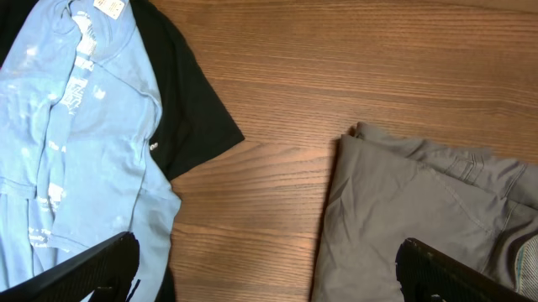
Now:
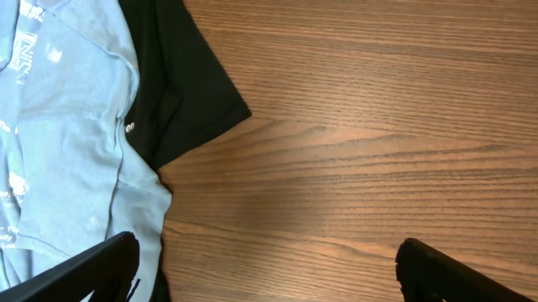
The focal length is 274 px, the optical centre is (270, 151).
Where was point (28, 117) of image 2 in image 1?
[75, 138]
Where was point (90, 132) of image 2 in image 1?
[123, 150]
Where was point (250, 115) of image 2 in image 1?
[243, 139]
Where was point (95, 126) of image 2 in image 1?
[126, 145]
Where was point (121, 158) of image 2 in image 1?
[144, 170]
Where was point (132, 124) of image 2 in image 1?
[155, 144]
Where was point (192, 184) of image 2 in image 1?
[198, 193]
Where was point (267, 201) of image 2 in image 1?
[257, 205]
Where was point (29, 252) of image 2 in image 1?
[56, 250]
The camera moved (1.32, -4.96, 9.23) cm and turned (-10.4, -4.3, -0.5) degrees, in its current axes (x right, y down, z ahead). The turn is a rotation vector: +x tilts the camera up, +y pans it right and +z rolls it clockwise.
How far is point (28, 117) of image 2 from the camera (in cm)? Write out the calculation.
Match in image 1: (75, 138)
Lens distortion: small
Corrected for the turn = (75, 138) rotated by (10.4, 4.3, 0.5) degrees = (100, 87)
Disparity in x = 100 - 28 = 72 px
Pixels from centre = 100 - 270 = -170 px
Depth = (focal length * move right - pixels from centre * move ahead) / disparity = (274 * 1.32 - (-170) * 9.23) / 72 = (361.68 - (-1569.1)) / 72 = 1930.78 / 72 = 26.8 cm
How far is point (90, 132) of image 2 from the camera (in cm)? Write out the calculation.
Match in image 1: (123, 150)
Lens distortion: small
Corrected for the turn = (123, 150) rotated by (10.4, 4.3, 0.5) degrees = (146, 99)
Disparity in x = 146 - 90 = 56 px
Pixels from centre = 146 - 270 = -124 px
Depth = (focal length * move right - pixels from centre * move ahead) / disparity = (274 * 1.32 - (-124) * 9.23) / 56 = (361.68 - (-1144.52)) / 56 = 1506.2 / 56 = 26.9 cm
